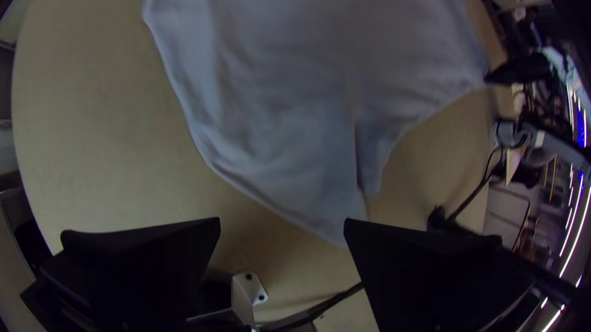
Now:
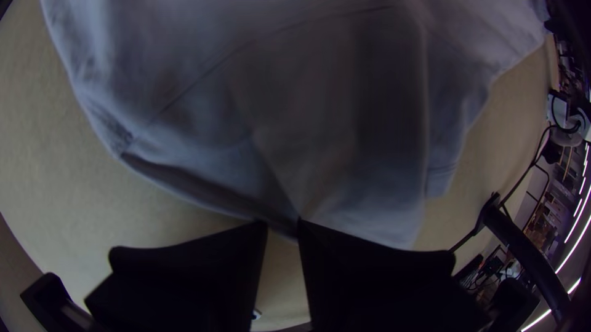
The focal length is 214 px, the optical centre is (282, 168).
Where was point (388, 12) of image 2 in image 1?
[339, 105]
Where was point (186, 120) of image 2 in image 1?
[251, 151]
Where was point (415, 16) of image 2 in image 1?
[353, 104]
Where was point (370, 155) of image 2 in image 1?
[332, 173]
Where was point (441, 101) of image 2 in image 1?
[369, 144]
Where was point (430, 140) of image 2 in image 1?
[365, 165]
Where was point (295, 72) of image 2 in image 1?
[298, 134]
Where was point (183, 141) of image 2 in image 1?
[248, 160]
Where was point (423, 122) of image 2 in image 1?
[359, 155]
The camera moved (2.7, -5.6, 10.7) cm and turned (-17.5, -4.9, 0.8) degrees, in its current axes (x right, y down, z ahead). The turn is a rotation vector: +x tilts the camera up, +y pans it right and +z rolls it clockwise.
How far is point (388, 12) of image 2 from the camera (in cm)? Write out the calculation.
Same point in image 1: (339, 105)
Lens distortion: too large to triangulate
Depth by eye ≈ 6.7 cm
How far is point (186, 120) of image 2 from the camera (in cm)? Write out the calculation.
Same point in image 1: (251, 151)
Lens distortion: too large to triangulate
Depth by eye ≈ 8.0 cm
